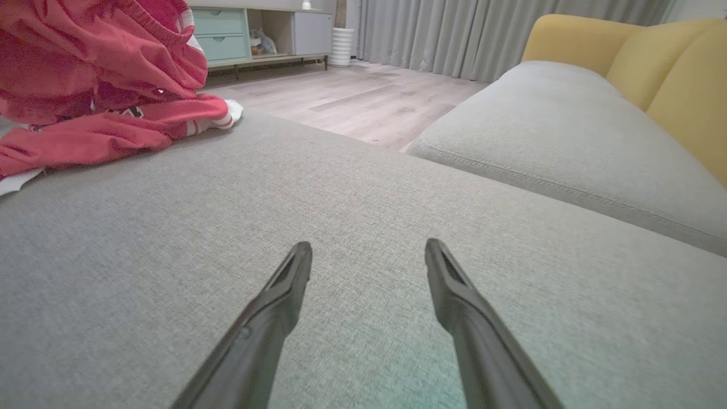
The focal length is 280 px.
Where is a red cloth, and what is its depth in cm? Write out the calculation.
Location: (97, 138)
Edges: (110, 111), (118, 158)
Apparent span = sqrt((118 - 110)^2 + (158 - 111)^2) = 48 px
Physical span ≈ 4.3 cm
Depth = focal length * physical span / apparent span = 280 * 4.3 / 48 = 25.1 cm
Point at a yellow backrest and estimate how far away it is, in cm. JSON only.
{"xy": [655, 46], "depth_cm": 119.5}
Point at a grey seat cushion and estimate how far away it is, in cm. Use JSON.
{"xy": [548, 134], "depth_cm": 50.0}
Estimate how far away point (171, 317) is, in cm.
14.0
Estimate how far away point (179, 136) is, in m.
0.309
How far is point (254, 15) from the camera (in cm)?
223.8
